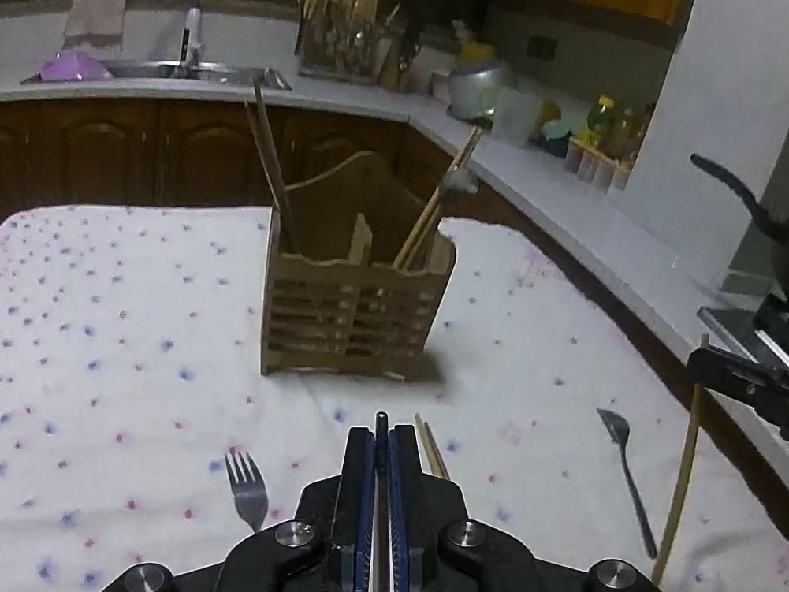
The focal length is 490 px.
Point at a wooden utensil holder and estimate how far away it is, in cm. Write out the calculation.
Position in the image: (340, 310)
Edge pixels: (353, 372), (366, 152)
Span in pixels = √((366 − 353)² + (372 − 152)²) = 220 px
Actual span ≈ 19.3 cm
Distance from the camera = focal length × actual span ÷ span in pixels = 490 × 19.3 ÷ 220 = 43.0 cm
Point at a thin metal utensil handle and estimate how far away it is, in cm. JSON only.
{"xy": [650, 545], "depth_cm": 33.9}
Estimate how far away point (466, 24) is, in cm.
181.2
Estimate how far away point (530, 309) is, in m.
0.62
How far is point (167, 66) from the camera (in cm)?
139.2
